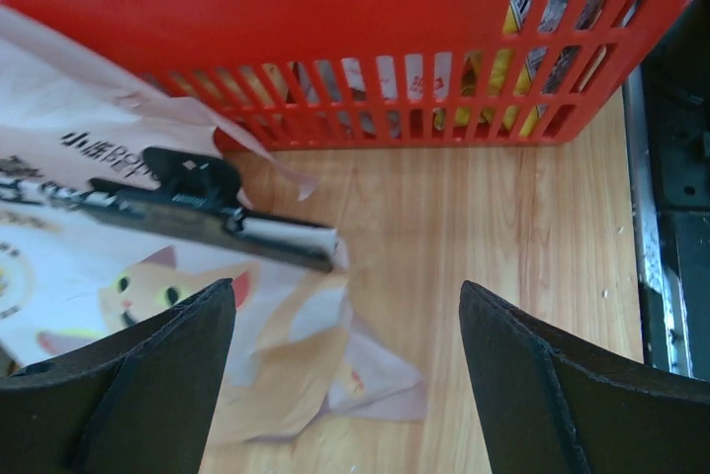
Relative to the red basket near (235, 52), is steering to the left a move away from or toward it? toward
Would cropping away the right half of this picture keep the part of the red basket near (235, 52) in view? yes
